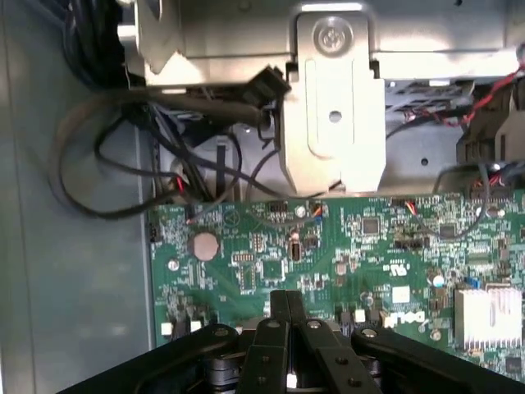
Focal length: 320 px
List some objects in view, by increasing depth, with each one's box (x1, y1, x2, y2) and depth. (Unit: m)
- metal screw: [362, 329, 377, 338]; 0.100 m
- metal screw: [214, 328, 228, 337]; 0.101 m
- metal screw: [307, 320, 321, 329]; 0.109 m
- black plastic connector: [240, 66, 291, 108]; 0.145 m
- silver metal bracket: [281, 11, 386, 195]; 0.152 m
- red wire: [420, 63, 525, 127]; 0.162 m
- black cable: [413, 163, 490, 241]; 0.207 m
- black cable: [386, 106, 472, 140]; 0.215 m
- silver heat sink: [454, 288, 523, 350]; 0.235 m
- metal screw: [294, 205, 306, 218]; 0.236 m
- metal screw: [167, 259, 180, 272]; 0.237 m
- green circuit board: [149, 190, 525, 382]; 0.241 m

